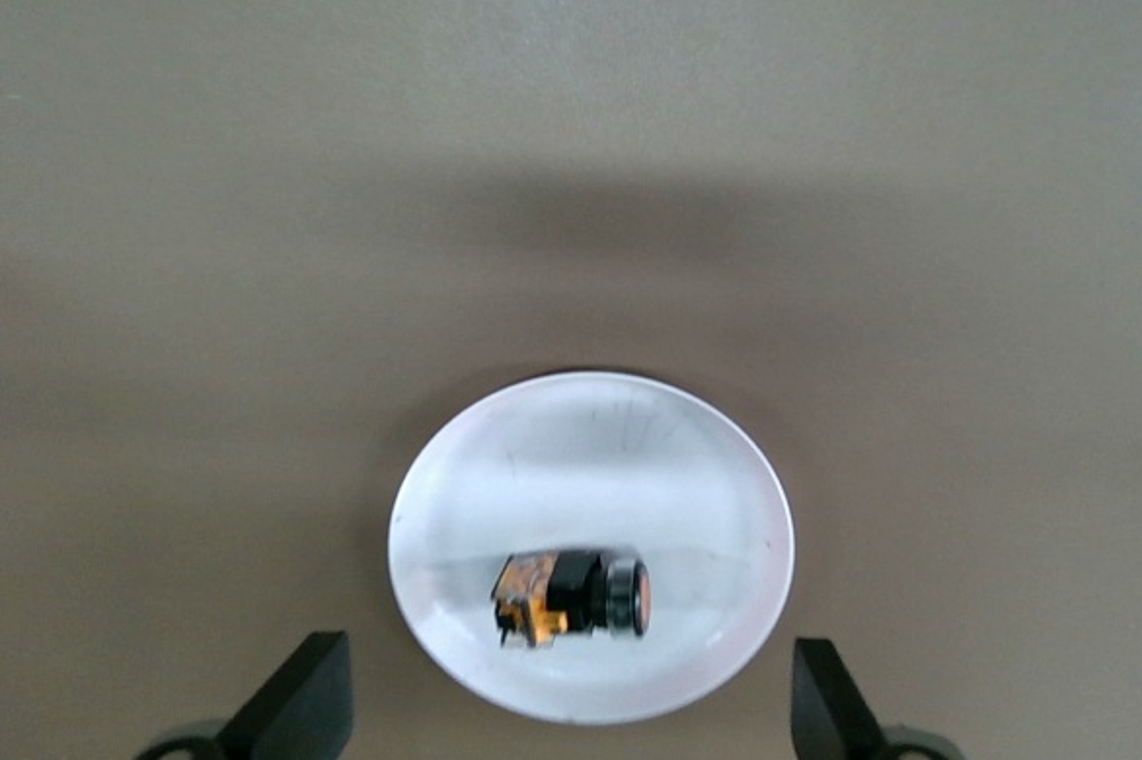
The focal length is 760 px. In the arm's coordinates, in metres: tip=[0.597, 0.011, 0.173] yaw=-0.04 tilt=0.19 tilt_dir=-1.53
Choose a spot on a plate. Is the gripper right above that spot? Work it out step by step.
Plate: at (612, 460)
Where the gripper would land: (593, 395)
Offset right in the picture ≈ 0.007 m
Offset up in the picture ≈ -0.033 m
Picture right, in the arm's axes = (cos(yaw), sin(yaw)) = (cos(-0.04), sin(-0.04)) = (0.999, -0.040)
Picture up, in the arm's axes = (-sin(yaw), cos(yaw)) = (0.040, 0.999)
Move = offset right · picture right + offset up · picture up = 0.007 · (0.999, -0.040) + (-0.033) · (0.040, 0.999) = (0.006, -0.033) m
Target = tip + move = (0.597, 0.011) + (0.006, -0.033) = (0.603, -0.022) m
Length of the move = √(0.006² + (-0.033)²) = 0.034 m
Lined up (within 0.02 m)? 0.034 ≥ 0.02, so no
